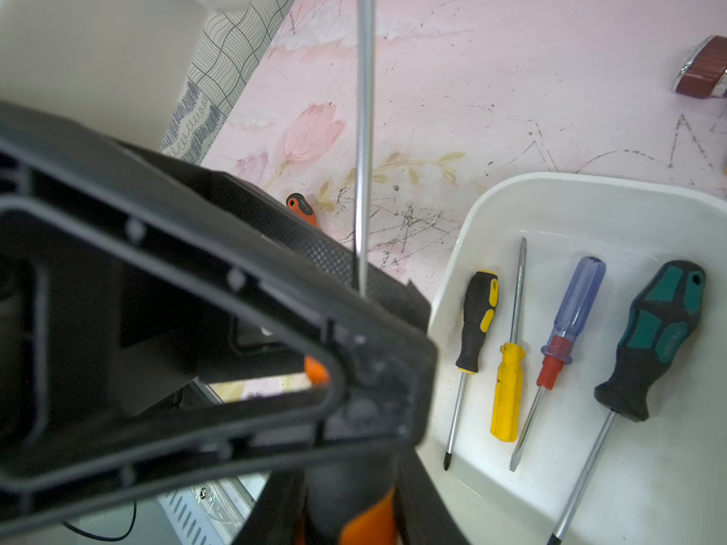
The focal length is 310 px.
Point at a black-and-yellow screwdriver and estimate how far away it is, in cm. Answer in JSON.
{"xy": [482, 292], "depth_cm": 26.4}
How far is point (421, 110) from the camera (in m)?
0.401
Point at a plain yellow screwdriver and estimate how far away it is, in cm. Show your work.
Pixel: (510, 375)
Endpoints: (503, 440), (523, 238)
Span in the image = sqrt((523 - 503)^2 + (440 - 238)^2) = 203 px
True span ≈ 16.2 cm
Depth = focal length * true span / span in the image = 310 * 16.2 / 203 = 24.7 cm
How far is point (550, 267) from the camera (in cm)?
26.9
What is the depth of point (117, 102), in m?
0.085
